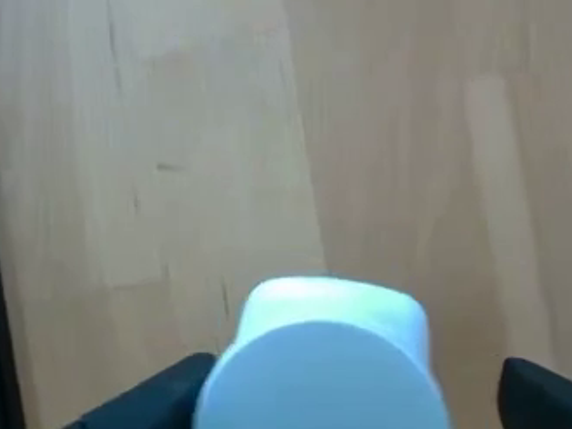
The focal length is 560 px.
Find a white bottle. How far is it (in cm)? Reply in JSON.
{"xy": [327, 422], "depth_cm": 7.8}
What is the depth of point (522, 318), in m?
0.160
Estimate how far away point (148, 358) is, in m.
0.170
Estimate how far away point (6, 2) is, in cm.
17.4
